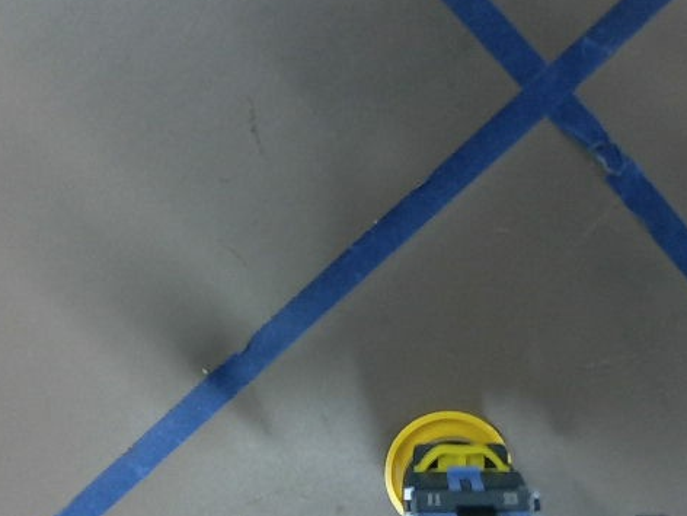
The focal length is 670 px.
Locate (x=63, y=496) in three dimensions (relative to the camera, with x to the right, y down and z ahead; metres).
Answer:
(-0.087, 0.074, 0.211)

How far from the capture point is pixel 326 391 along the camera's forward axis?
0.669ft

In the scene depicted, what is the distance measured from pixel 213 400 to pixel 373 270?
6.3cm

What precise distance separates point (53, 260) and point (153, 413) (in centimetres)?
5.5

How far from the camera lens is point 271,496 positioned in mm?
207

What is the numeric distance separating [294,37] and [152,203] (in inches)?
2.50

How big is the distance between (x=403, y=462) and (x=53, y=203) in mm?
130

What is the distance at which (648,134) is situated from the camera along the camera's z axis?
193 millimetres

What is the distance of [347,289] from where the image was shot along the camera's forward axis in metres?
0.201

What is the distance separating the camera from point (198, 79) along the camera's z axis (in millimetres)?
200

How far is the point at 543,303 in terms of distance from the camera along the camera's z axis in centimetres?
19.8

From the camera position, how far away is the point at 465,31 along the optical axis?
0.194 metres

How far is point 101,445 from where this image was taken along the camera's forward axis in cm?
20.9

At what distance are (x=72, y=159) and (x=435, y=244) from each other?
0.109 meters

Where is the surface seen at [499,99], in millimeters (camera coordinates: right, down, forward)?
(45, -45, 195)

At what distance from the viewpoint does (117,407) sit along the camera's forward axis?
8.20 inches

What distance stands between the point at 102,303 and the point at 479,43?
5.29 inches

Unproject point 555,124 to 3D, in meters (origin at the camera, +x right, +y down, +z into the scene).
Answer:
(0.061, -0.038, 0.195)
